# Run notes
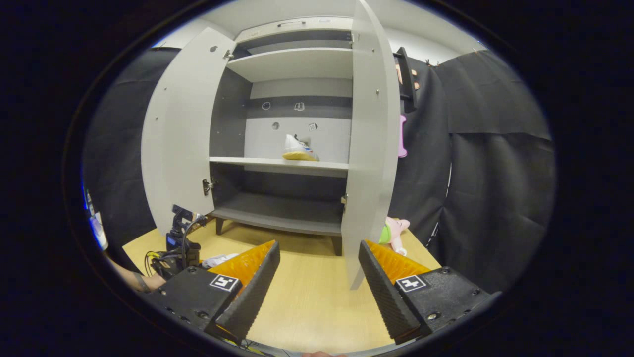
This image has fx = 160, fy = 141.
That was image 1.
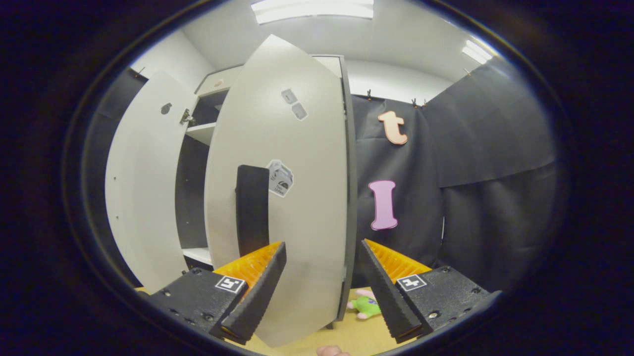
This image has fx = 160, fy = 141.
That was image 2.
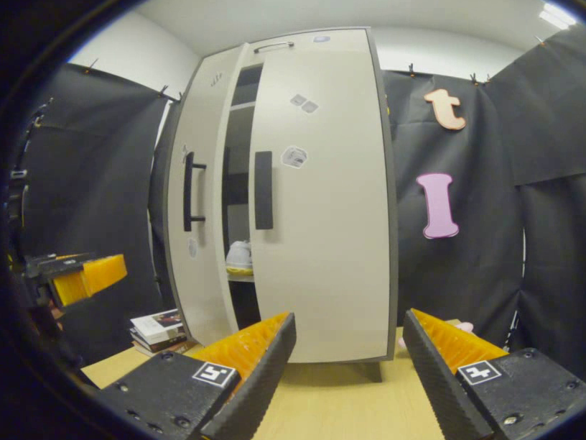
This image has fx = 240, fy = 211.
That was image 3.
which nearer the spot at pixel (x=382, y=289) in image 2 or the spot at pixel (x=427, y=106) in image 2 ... the spot at pixel (x=382, y=289) in image 2
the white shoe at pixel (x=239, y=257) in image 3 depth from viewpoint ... 46.2 cm
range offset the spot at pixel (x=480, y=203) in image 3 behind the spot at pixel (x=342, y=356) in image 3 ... 36.6 cm
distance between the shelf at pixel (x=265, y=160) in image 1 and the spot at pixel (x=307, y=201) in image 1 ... 27.9 cm
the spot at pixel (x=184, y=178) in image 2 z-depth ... 37.6 cm
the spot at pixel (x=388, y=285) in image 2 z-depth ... 6.9 cm
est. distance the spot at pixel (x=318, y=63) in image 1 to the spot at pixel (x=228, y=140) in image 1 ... 51.0 cm
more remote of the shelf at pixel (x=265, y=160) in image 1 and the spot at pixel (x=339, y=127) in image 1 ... the spot at pixel (x=339, y=127) in image 1
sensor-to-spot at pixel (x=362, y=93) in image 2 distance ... 100.7 cm
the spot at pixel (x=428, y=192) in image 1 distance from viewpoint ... 88.5 cm
